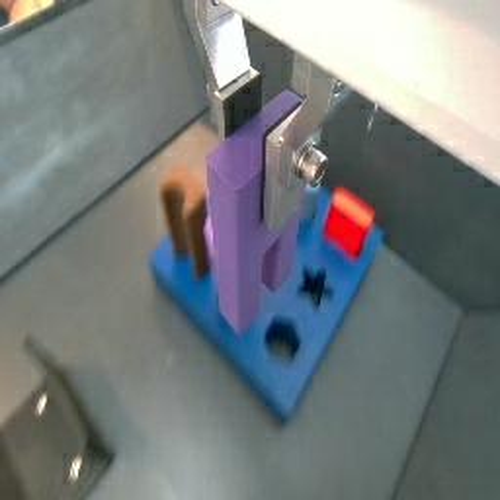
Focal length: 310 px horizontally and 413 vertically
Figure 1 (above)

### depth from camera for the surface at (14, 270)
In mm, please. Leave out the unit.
448

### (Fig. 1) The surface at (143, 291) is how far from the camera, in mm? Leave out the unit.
435

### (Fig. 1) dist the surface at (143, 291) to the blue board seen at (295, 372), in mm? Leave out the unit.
231

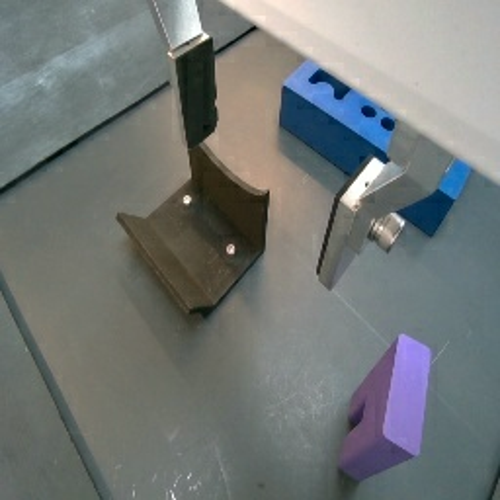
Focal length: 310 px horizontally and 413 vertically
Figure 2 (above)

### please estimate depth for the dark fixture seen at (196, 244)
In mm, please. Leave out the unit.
339

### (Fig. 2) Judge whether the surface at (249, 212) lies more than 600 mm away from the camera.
No.

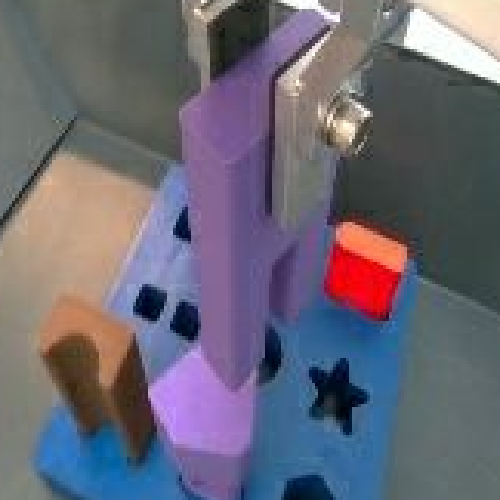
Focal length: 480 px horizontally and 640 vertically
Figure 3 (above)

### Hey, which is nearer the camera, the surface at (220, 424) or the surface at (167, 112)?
surface at (220, 424)

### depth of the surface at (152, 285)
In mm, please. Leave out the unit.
390

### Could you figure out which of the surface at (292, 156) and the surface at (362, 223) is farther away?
surface at (362, 223)

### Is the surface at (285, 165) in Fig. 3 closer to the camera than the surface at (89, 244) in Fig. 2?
Yes.

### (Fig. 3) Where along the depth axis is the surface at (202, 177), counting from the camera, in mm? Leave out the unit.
134

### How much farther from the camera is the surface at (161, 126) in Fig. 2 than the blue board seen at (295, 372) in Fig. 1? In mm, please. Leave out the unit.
98

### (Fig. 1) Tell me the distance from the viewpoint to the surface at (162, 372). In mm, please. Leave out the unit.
387

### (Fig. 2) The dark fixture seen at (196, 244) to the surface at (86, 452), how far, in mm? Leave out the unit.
176

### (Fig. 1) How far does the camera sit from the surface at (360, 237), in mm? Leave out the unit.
374

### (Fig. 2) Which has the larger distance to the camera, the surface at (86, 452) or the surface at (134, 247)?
surface at (134, 247)

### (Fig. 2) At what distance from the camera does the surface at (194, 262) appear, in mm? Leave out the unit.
330

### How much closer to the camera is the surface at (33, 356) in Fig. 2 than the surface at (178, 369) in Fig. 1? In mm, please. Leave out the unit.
97

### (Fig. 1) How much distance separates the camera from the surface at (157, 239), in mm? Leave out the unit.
473

